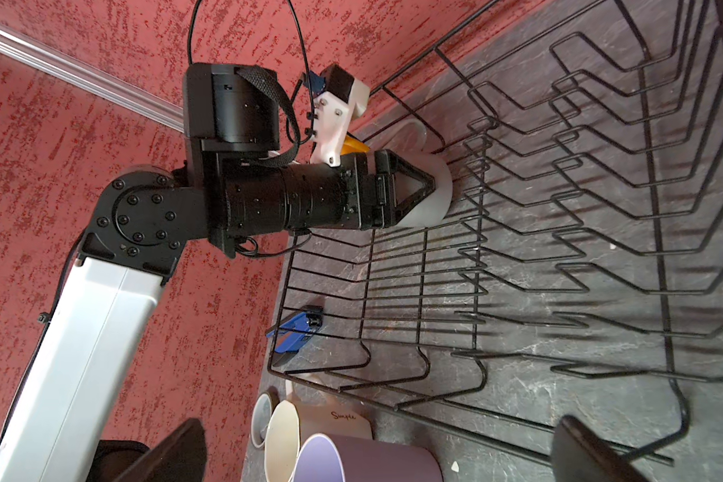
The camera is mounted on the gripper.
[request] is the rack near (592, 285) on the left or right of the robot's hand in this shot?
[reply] right
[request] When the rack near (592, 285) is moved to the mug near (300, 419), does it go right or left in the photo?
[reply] left
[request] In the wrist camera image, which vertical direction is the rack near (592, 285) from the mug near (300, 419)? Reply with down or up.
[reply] up
